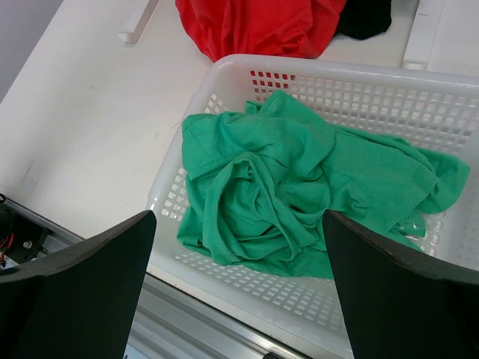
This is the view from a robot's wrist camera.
Input: Which side of the black garment at (364, 19) would you tap to send it away from the middle of the picture, left or right?
Output: Left
Input: Which side should I shove the black garment at (364, 19) from, right or left, so it slides out of the frame across the closer side edge?
Output: Left
